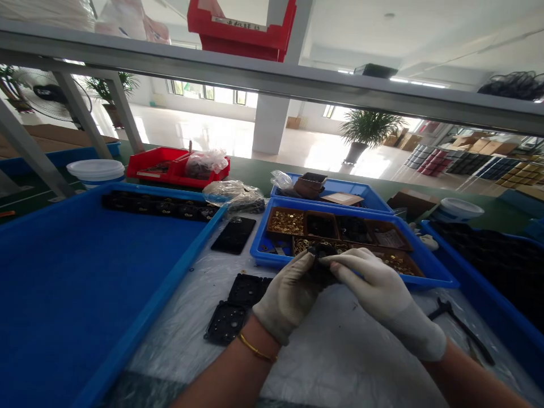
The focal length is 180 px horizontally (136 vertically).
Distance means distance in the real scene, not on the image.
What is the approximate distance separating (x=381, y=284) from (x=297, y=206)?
0.385 meters

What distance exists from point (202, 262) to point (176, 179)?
16.94 inches

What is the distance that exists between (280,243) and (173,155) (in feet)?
2.583

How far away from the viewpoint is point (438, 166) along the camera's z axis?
15.303 feet

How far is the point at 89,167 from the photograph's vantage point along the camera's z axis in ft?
1.794

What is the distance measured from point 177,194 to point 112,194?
18.1 centimetres

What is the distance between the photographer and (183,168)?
693 mm

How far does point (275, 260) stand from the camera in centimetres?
36.2

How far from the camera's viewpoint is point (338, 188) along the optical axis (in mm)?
810

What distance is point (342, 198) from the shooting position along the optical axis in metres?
0.688

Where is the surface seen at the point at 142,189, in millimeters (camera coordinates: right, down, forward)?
(-390, -58, 545)

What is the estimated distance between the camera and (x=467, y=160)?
5350 mm

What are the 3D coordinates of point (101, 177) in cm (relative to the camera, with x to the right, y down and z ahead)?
(-52.6, -10.9, 56.2)

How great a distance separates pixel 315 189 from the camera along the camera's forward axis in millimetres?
684

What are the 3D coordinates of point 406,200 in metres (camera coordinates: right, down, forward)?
(0.580, -0.020, 0.751)

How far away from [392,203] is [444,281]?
0.505 meters

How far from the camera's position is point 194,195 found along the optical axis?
546mm
